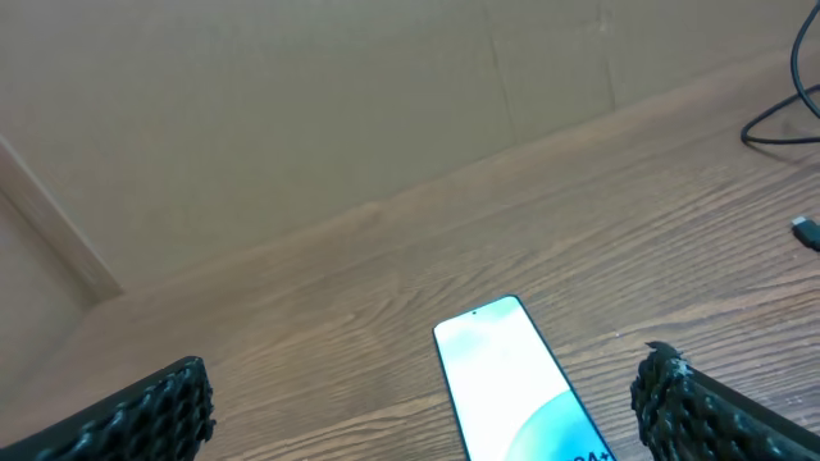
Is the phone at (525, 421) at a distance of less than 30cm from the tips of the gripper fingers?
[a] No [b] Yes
[b]
